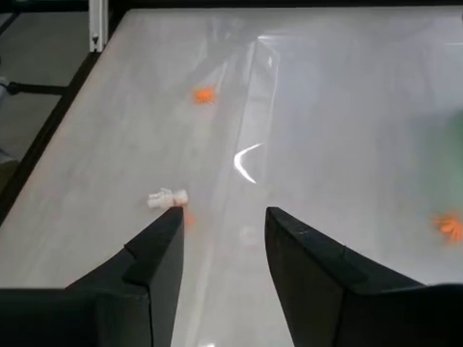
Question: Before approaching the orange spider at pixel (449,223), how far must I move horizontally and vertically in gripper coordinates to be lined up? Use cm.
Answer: Aligning the claw with the orange spider at pixel (449,223) in the gripper's frame takes 18.5 cm right and 6.9 cm down.

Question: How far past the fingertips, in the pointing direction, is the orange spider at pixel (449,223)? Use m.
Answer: 0.121 m forward.

